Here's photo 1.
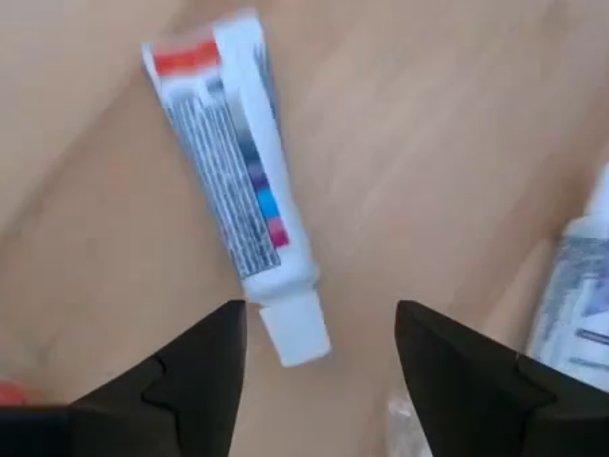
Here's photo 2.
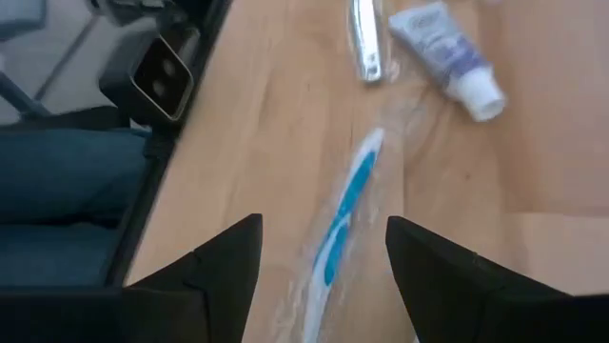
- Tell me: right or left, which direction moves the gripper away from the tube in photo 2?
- Left
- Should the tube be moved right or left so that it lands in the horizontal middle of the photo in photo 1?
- Right
